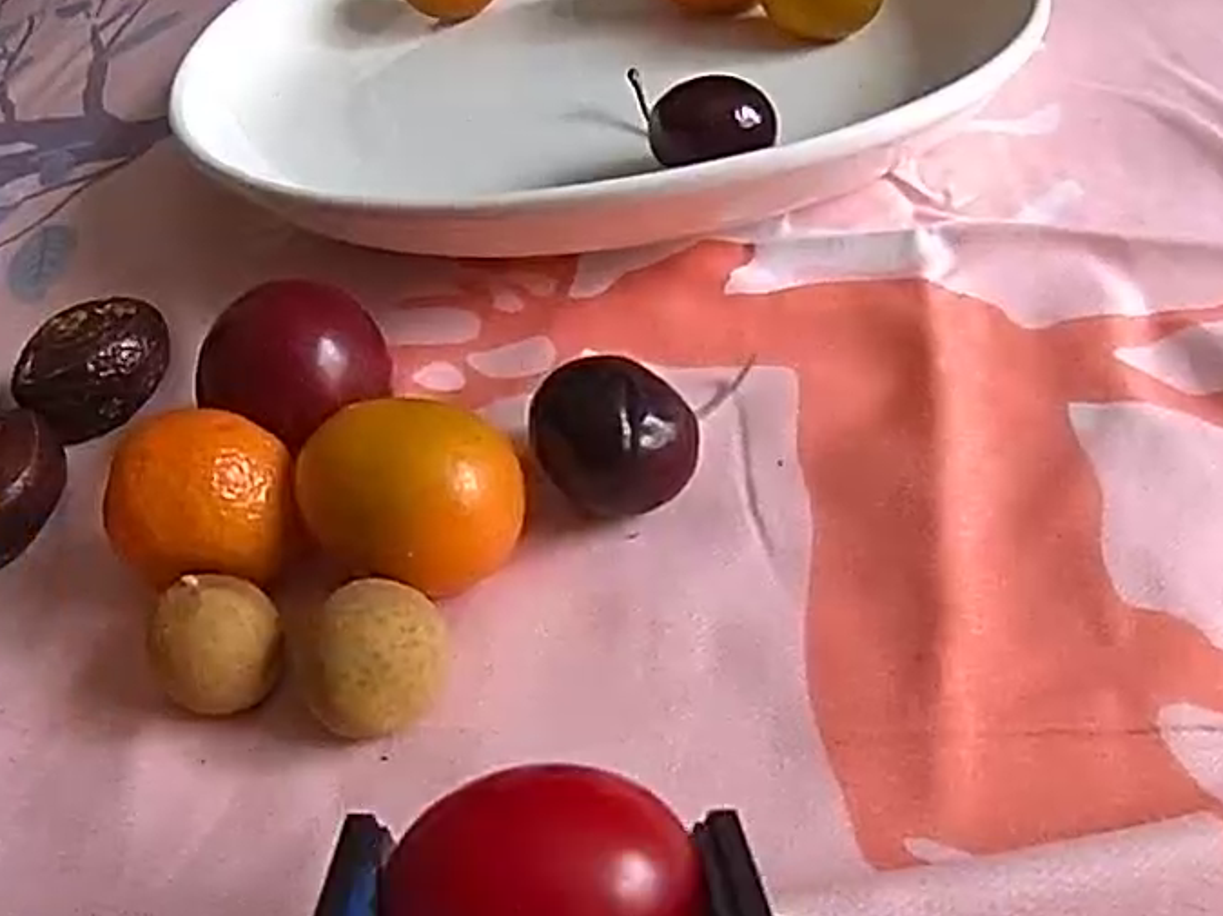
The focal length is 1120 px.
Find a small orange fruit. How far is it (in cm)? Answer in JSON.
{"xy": [196, 499], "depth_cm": 19.1}
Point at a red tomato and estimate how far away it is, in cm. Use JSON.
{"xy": [548, 891], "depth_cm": 10.7}
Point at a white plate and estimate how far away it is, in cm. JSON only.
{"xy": [367, 122], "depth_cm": 31.3}
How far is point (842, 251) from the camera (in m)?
0.24
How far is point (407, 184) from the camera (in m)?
0.28
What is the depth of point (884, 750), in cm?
16.4
